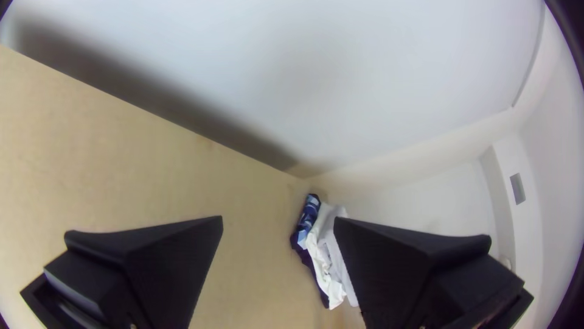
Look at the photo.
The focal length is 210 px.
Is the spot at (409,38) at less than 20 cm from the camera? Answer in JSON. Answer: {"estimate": false}
